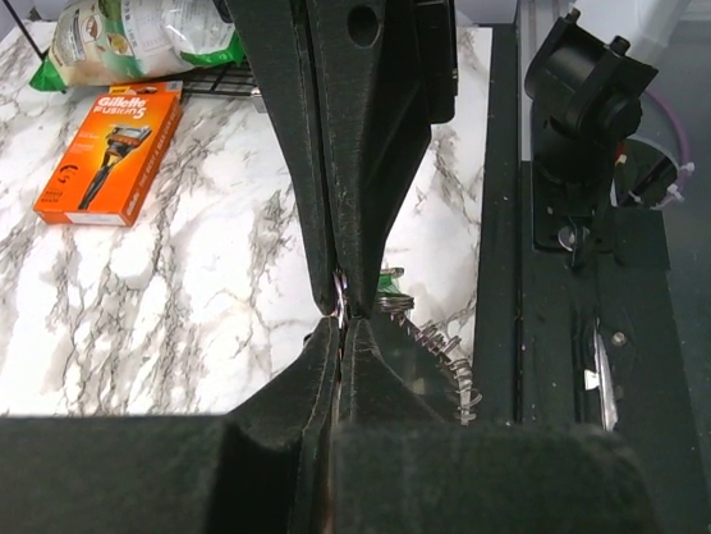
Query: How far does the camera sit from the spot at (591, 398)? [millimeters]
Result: It's roughly 374mm from the lens.
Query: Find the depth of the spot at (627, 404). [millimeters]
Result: Close to 367mm.
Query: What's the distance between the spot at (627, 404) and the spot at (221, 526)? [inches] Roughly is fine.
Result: That's roughly 16in.
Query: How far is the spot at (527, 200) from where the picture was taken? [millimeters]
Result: It's 481mm away.
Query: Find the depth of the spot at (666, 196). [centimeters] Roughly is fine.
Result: It's 46cm away.
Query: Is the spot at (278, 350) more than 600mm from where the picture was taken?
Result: No.
